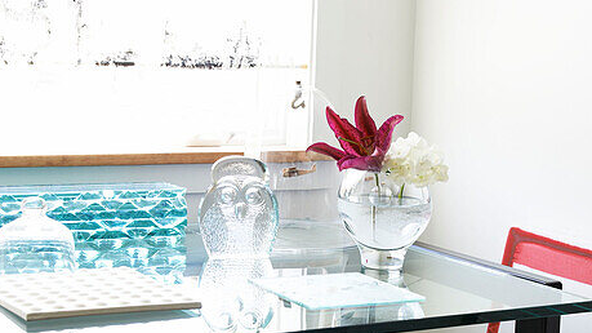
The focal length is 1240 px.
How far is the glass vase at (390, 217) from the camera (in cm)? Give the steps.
Edge pixels: (382, 173), (382, 275)
True span ≈ 18.2 cm
Apparent span = 275 - 173 = 102 px
Depth = focal length × true span / apparent span = 1240 × 18.2 / 102 = 221.3 cm
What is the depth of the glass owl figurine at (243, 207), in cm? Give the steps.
Edge pixels: (238, 156), (238, 258)
True span ≈ 17.5 cm
Apparent span = 258 - 156 = 102 px
Depth = focal length × true span / apparent span = 1240 × 17.5 / 102 = 212.7 cm
